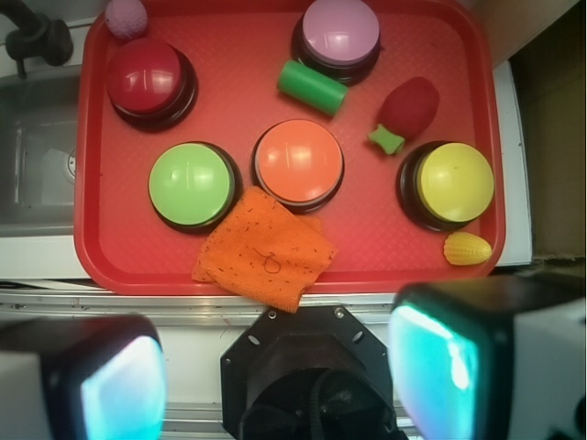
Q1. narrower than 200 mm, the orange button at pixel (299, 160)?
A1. yes

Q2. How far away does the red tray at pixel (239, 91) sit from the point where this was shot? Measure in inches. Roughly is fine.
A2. 12 in

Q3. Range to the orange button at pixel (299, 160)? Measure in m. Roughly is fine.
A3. 0.27 m

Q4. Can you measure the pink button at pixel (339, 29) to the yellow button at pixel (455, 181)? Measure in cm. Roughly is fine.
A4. 17 cm

